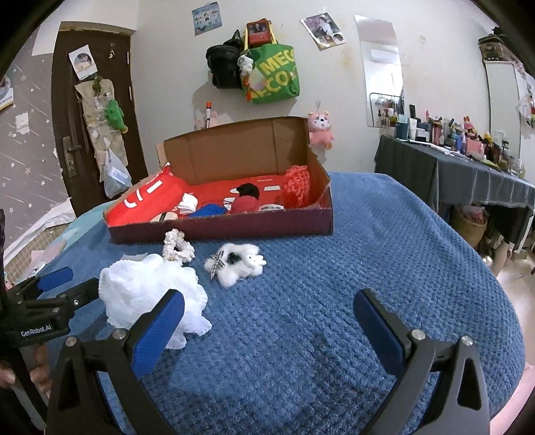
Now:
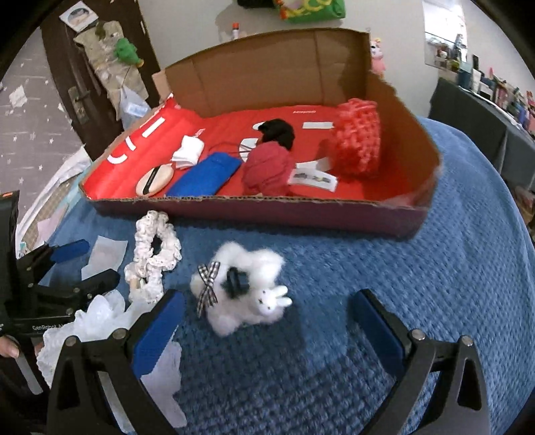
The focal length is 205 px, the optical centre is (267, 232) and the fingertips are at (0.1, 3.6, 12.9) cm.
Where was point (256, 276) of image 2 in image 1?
[245, 253]
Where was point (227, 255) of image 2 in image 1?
[226, 248]
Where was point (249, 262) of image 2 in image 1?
[240, 248]
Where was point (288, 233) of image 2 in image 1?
[259, 239]
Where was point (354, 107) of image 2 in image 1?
[293, 170]
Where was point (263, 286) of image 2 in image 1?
[250, 256]
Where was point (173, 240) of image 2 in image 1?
[190, 246]
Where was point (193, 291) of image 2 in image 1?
[206, 268]
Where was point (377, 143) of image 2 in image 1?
[306, 188]
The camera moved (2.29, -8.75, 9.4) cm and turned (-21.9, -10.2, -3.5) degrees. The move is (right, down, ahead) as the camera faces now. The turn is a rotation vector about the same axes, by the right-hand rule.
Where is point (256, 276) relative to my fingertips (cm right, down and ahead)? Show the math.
In image 1: (245, 253)
Lens distortion: small
Without the rotation = (245, 253) rotated by (21.9, 10.2, 3.5) degrees = (283, 173)
Disparity in y = 173 − 276 = -103 px
Pixels from centre = 173 − 232 = -59 px
Depth = (focal length × move down − pixels from centre × move ahead) / disparity = (205 × (-8.75) − (-59) × 9.4) / (-103) = (-1793.75 − (-554.6)) / (-103) = -1239.15 / (-103) = 12.0 cm
Right of the camera = (x − centre x) × depth / focal length = (256 − 267) × 12.0 / 205 = -0.6 cm
Down from the camera = (y − centre y) × depth / focal length = (276 − 232) × 12.0 / 205 = 2.6 cm
From the fingertips = (right, down, depth) − fingertips = (-0.6, 2.6, 12.0) − (0.1, 3.6, 12.9) = (-0.7, -1.0, -0.9) cm
If I closed now, would that point be between the fingertips? maybe
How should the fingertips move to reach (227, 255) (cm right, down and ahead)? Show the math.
In image 1: (226, 248)
Lens distortion: small
Without the rotation = (226, 248) rotated by (21.9, 10.2, 3.5) degrees = (264, 166)
Disparity in y = 166 − 255 = -89 px
Pixels from centre = 166 − 232 = -66 px
Depth = (focal length × move down − pixels from centre × move ahead) / disparity = (205 × (-8.75) − (-66) × 9.4) / (-89) = (-1793.75 − (-620.4)) / (-89) = -1173.35 / (-89) = 13.2 cm
Right of the camera = (x − centre x) × depth / focal length = (227 − 267) × 13.2 / 205 = -2.6 cm
Down from the camera = (y − centre y) × depth / focal length = (255 − 232) × 13.2 / 205 = 1.5 cm
From the fingertips = (right, down, depth) − fingertips = (-2.6, 1.5, 13.2) − (0.1, 3.6, 12.9) = (-2.7, -2.1, 0.3) cm
If I closed now, would that point be between the fingertips? no
